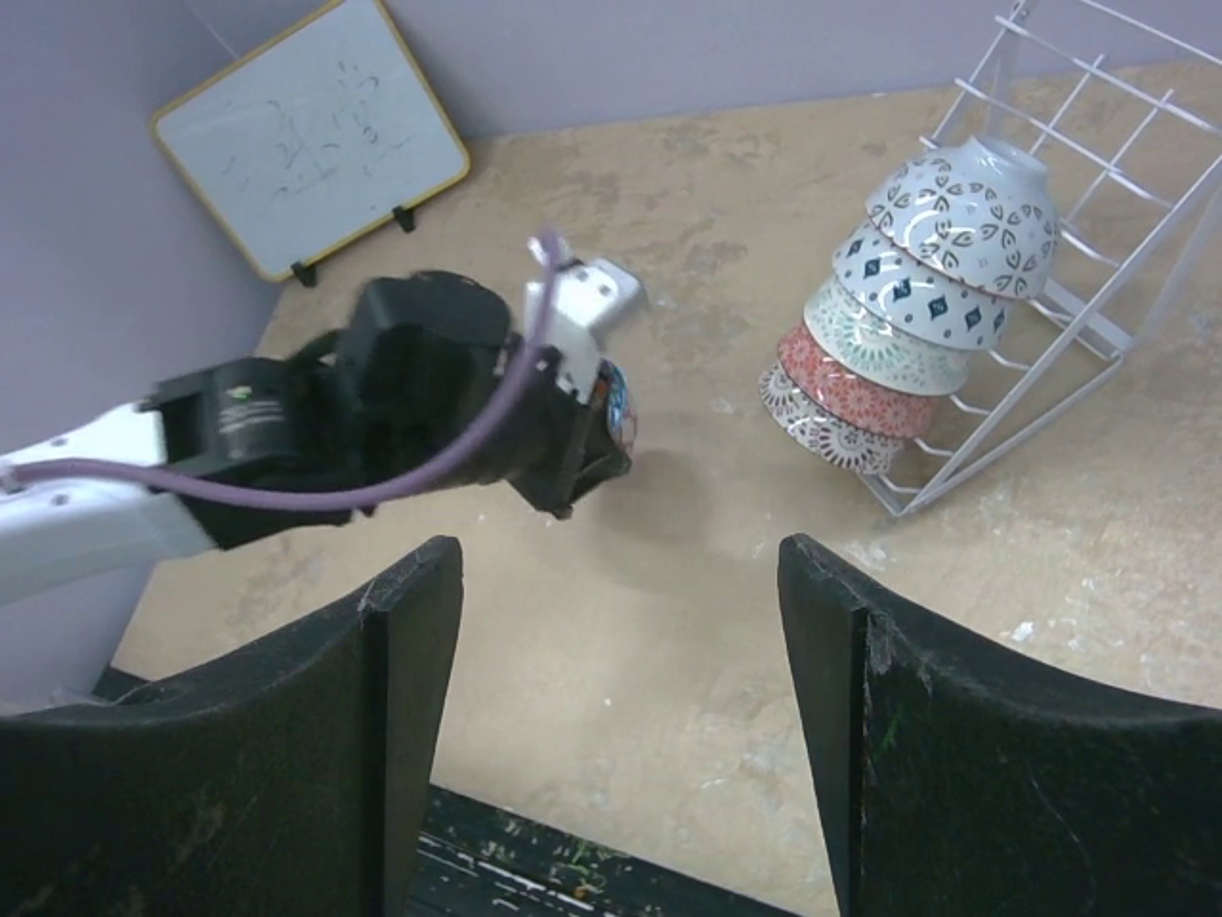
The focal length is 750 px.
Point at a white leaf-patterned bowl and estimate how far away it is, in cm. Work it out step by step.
Position in the image: (969, 209)
Endpoints: (899, 170), (1054, 248)
Size in the image = √((1054 − 899)² + (248 − 170)²) = 174 px
Physical size ≈ 9.4 cm
Depth = focal length × physical size ÷ size in the image = 750 × 9.4 ÷ 174 = 40.5 cm
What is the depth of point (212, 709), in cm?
6.6
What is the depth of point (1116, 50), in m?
0.625
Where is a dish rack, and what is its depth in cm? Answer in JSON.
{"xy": [961, 459], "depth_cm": 50.5}
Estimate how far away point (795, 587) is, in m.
0.136
